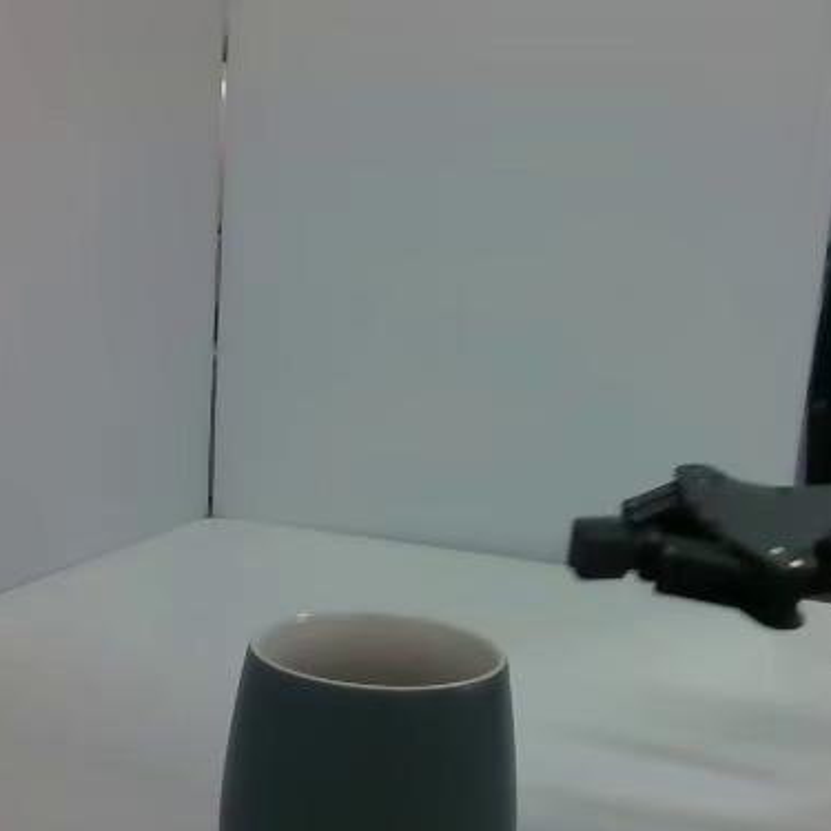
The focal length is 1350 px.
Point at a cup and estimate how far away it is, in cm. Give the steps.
Location: (368, 783)
Edge pixels: (222, 788), (515, 788)
Size in pixels = 515 - 222 = 293 px
True size ~ 9.1 cm
Distance = focal length * true size / size in pixels = 1350 * 9.1 / 293 = 41.9 cm
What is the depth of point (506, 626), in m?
0.766
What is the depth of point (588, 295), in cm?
86.8
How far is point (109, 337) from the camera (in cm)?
82.8
